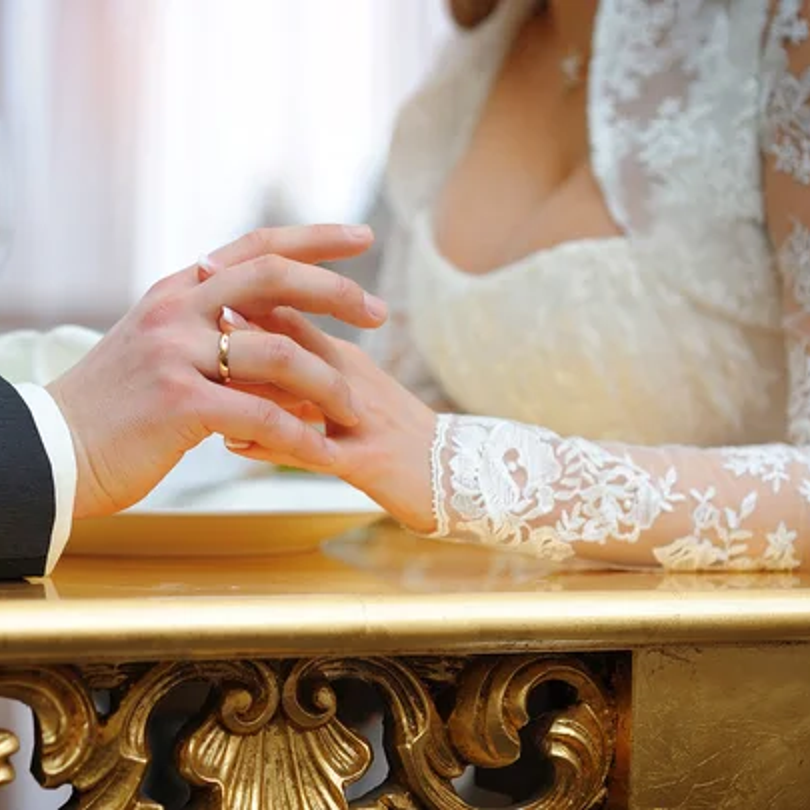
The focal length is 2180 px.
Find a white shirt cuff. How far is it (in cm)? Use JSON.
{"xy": [57, 463], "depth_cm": 94.8}
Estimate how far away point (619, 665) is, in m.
0.926
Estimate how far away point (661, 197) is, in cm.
140.2
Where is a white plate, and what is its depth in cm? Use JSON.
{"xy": [231, 519], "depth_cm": 104.7}
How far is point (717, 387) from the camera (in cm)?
139.7
